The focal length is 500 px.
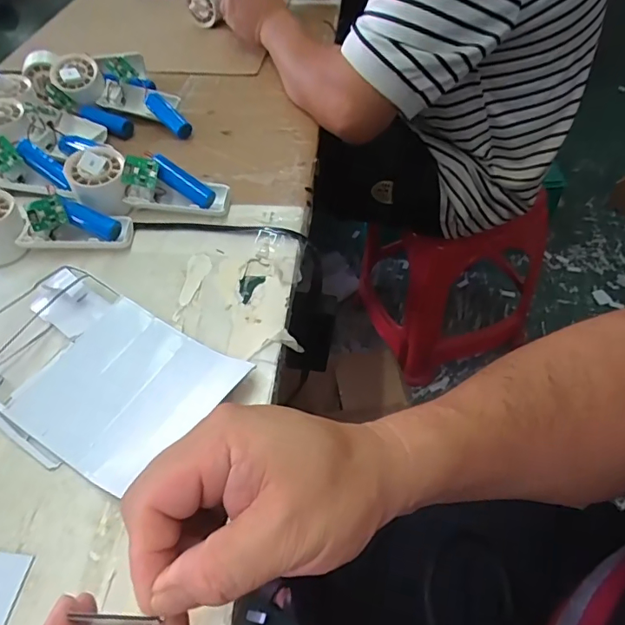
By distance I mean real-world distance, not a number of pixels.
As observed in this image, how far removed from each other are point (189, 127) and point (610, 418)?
1.763 feet

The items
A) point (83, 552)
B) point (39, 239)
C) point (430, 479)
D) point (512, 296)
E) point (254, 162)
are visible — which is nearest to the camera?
point (430, 479)

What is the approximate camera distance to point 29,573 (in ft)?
1.034

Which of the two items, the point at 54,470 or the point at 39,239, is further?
the point at 39,239

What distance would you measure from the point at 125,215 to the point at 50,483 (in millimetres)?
269

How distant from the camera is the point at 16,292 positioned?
46.6cm

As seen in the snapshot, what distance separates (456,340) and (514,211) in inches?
14.70

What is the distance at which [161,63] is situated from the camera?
4.010 ft

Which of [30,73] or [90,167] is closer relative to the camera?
[90,167]

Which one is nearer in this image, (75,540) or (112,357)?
(75,540)

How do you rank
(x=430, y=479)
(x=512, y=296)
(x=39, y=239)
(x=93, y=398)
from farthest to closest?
(x=512, y=296) → (x=39, y=239) → (x=93, y=398) → (x=430, y=479)

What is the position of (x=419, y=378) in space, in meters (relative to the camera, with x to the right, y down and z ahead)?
(0.253, 0.155, 1.188)

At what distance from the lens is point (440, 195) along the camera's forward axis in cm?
78.3

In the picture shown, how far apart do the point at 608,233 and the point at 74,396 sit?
1498 millimetres

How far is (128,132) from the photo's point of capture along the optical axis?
24.51 inches

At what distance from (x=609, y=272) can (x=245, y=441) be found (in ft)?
4.684

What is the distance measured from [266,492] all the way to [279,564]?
0.027 meters

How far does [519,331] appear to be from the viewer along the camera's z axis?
45.35 inches

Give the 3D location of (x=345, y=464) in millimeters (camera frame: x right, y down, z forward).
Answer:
(14, 66, 217)

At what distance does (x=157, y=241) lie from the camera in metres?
0.501

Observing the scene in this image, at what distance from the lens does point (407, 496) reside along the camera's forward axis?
24.1 cm

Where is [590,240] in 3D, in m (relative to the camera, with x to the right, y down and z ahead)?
(0.795, -0.207, 1.439)

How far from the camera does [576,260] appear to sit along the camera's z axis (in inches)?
54.88
